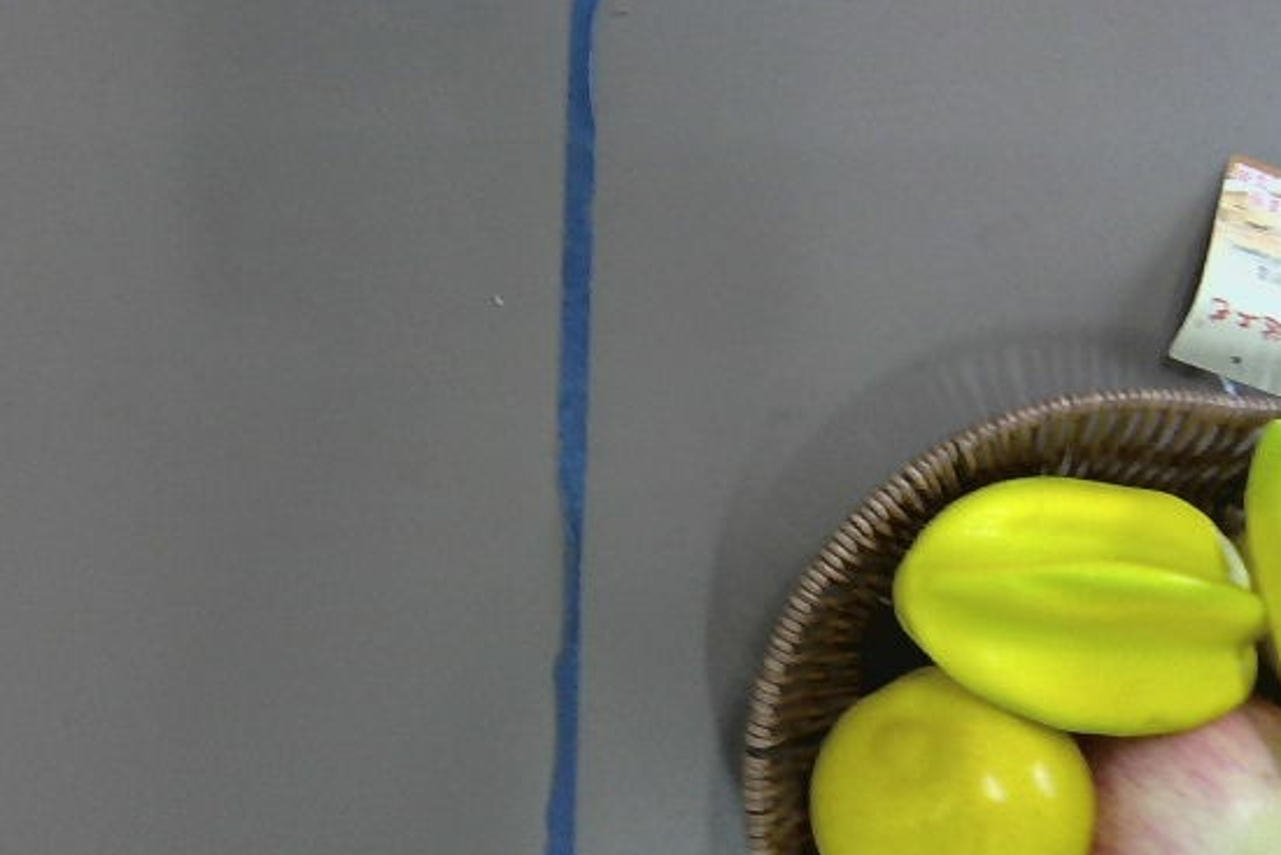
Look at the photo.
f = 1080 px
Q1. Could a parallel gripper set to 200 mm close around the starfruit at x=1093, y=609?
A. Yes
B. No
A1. A.

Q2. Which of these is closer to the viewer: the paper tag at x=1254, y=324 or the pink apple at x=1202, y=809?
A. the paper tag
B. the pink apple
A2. B.

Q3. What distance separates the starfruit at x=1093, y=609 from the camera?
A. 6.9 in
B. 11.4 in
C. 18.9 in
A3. B.

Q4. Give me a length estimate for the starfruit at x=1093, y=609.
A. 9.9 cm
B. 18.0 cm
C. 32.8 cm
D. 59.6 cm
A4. A.

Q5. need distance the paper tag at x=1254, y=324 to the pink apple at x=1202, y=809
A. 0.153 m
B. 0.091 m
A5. A.

